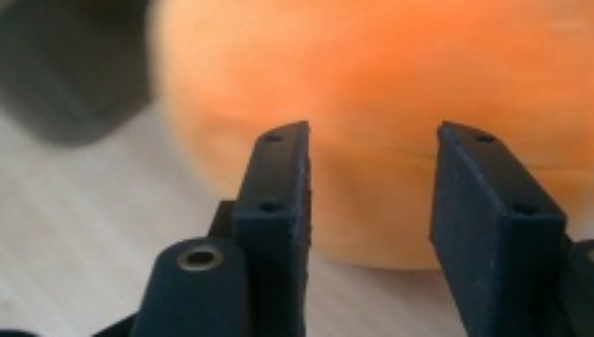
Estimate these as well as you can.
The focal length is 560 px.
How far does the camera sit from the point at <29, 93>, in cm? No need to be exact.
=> Estimated at 27 centimetres.
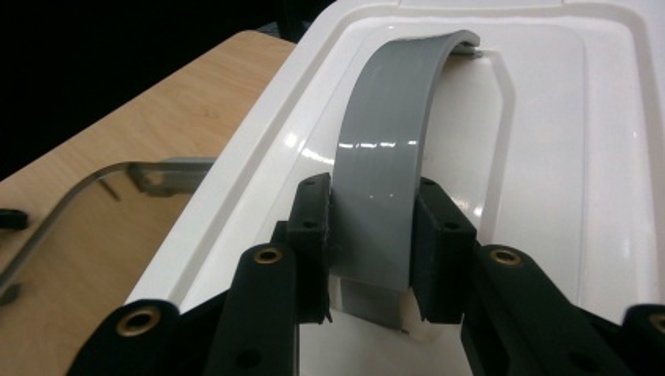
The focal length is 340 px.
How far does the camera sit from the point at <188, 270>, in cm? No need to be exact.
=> Estimated at 12 centimetres.
